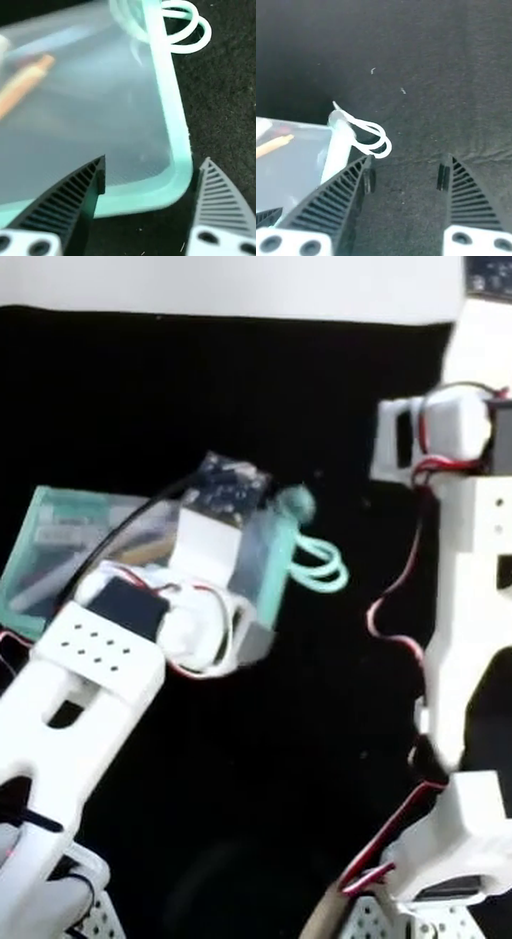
Operator: From the camera, how far is the surface at column 504, row 8? Answer in cm.
Robot: 31.5 centimeters
Operator: From the camera, how far is the surface at column 284, row 202? Answer in cm.
Robot: 31.7 centimeters
Operator: From the camera, how far is the surface at column 304, row 58? Answer in cm.
Robot: 34.3 centimeters
Operator: From the camera, how far is the surface at column 404, row 88? Answer in cm.
Robot: 31.7 centimeters
Operator: From the camera, how far is the surface at column 442, row 87? Answer in cm.
Robot: 31.0 centimeters
Operator: From the camera, how far is the surface at column 281, row 32? Answer in cm.
Robot: 35.4 centimeters
